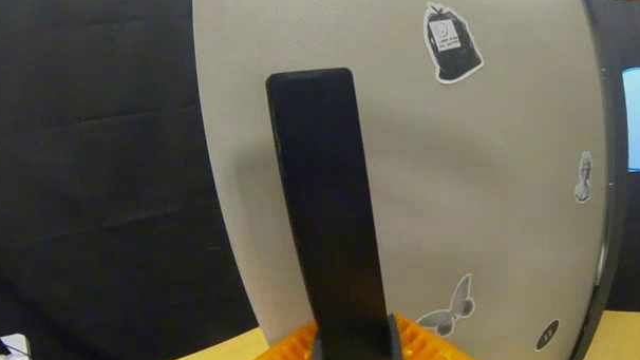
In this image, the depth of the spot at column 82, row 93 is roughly 834 millimeters.
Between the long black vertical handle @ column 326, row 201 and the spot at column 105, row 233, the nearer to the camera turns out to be the long black vertical handle @ column 326, row 201.
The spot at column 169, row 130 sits 973 millimeters from the camera.
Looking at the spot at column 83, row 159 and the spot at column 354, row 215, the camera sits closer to the spot at column 354, row 215.
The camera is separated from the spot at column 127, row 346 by 902 millimeters.
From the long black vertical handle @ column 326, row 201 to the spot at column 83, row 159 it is 1018 millimeters.
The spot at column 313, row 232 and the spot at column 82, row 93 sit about 1060 millimeters from each other.
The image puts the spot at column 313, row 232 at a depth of 122 millimeters.
